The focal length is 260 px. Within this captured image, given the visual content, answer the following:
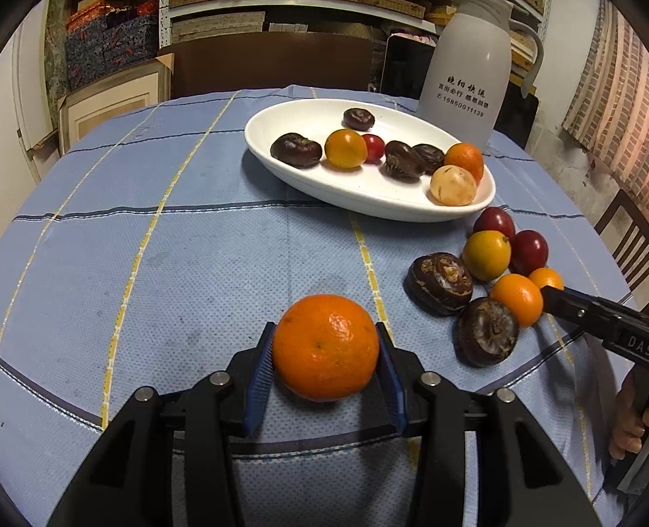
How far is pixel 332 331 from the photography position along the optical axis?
0.093 meters

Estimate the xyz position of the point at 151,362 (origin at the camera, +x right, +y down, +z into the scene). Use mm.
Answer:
(-91, 52, 108)

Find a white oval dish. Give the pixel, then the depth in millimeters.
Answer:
(311,186), 162 millimeters

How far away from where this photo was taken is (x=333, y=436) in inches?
3.92

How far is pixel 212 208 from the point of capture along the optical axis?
0.613ft

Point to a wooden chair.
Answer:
[628, 236]

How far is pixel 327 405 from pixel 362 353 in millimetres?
40

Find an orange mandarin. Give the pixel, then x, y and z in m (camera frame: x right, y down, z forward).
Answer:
(327, 347), at (0.001, 0.030, 0.090)

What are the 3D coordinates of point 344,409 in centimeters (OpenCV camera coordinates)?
(0.9, 6.9, 10.9)

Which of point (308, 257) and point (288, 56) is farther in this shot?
point (288, 56)

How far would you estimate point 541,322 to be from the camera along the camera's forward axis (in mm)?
151

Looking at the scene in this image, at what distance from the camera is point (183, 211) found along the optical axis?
0.600 ft

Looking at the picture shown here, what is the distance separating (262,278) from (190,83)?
108.1 centimetres

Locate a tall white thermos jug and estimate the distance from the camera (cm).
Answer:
(466,67), 25.6 cm

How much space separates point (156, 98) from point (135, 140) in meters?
0.762

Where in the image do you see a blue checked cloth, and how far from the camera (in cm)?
(179,249), 15.8 cm

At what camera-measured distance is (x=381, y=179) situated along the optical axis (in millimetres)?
229

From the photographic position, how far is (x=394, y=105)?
441 millimetres

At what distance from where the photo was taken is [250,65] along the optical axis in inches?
30.73

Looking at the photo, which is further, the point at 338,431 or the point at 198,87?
the point at 198,87

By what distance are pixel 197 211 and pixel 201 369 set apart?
12.5 centimetres
